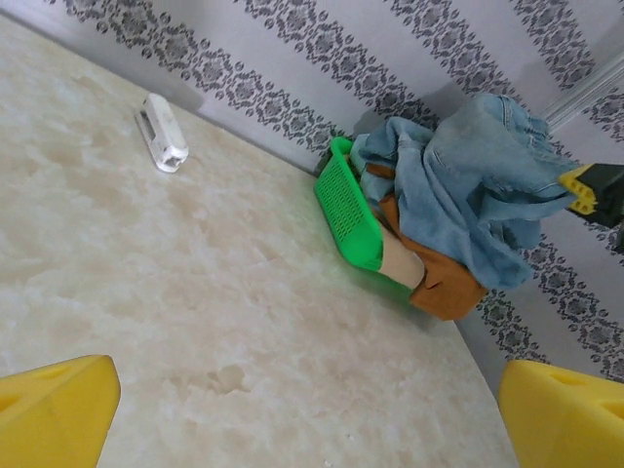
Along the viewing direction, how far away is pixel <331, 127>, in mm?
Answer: about 721mm
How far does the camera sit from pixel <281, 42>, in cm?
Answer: about 57.4cm
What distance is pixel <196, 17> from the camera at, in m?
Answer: about 0.515m
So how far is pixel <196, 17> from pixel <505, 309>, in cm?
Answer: about 77.9cm
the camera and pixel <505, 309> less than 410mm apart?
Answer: nope
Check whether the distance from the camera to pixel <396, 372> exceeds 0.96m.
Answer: nope
